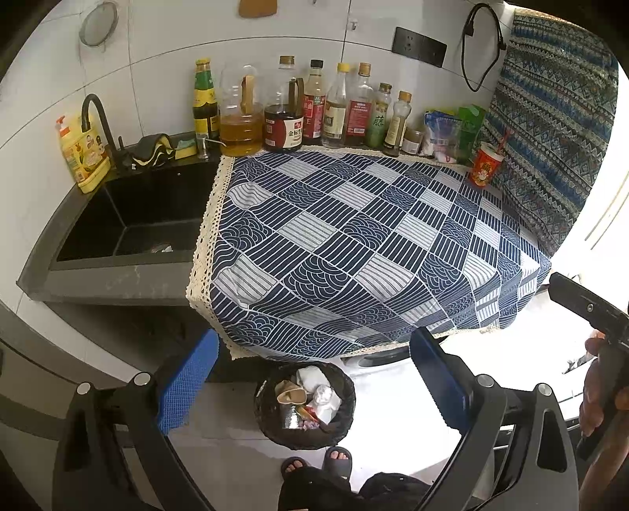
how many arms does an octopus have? eight
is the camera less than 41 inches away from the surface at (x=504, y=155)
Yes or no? Yes.
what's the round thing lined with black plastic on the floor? It's a trash bin with some rubbish in it.
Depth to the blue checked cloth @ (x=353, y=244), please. 15.7 inches.
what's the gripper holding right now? nothing
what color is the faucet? The faucet is black.
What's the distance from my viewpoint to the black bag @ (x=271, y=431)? 18.7 inches.
